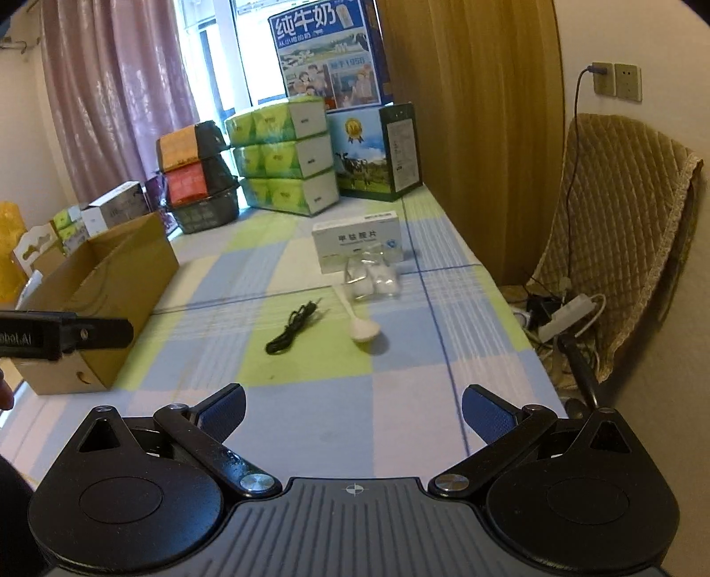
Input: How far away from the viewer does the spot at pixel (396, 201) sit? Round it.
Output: 0.68 metres
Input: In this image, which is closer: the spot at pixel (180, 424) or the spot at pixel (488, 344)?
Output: the spot at pixel (180, 424)
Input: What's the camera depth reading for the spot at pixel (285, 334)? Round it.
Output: 0.38 metres
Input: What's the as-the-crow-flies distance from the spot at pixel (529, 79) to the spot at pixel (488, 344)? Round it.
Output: 0.79 metres
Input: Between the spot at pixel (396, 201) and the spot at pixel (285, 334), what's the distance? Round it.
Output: 0.43 metres
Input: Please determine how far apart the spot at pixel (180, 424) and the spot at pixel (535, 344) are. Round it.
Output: 0.79 metres
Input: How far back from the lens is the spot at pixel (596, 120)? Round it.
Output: 0.52 metres
